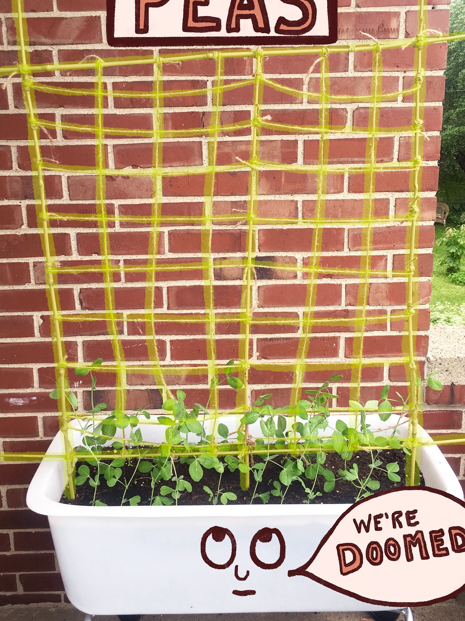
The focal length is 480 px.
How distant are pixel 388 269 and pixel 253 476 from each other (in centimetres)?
67

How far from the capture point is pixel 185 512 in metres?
1.01

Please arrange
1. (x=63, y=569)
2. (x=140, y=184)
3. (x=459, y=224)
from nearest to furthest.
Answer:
1. (x=63, y=569)
2. (x=140, y=184)
3. (x=459, y=224)

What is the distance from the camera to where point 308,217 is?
1343mm

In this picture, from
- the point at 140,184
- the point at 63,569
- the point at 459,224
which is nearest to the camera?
the point at 63,569

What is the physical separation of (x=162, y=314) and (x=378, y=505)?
750 mm

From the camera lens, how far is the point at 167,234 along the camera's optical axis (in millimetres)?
1350

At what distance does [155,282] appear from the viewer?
4.53ft

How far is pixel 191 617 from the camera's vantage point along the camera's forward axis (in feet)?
5.02

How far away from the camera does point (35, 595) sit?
5.29ft

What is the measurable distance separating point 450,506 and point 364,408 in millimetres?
279

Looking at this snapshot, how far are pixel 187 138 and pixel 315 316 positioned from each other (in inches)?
24.2

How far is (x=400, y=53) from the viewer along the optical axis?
1.24 m

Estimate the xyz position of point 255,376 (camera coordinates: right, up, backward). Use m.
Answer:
(0.07, -0.19, -1.44)

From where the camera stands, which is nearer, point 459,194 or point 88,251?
point 88,251

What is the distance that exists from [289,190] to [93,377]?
753 millimetres

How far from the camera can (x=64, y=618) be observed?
1.55 m

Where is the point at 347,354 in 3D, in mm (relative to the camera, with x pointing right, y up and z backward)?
(338, -129, -1422)

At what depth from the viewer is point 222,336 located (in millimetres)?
1417

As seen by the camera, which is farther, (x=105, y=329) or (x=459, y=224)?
(x=459, y=224)

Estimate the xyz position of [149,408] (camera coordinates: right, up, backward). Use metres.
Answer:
(-0.25, -0.30, -1.48)

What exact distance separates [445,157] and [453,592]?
46.6 ft

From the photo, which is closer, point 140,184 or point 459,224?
point 140,184
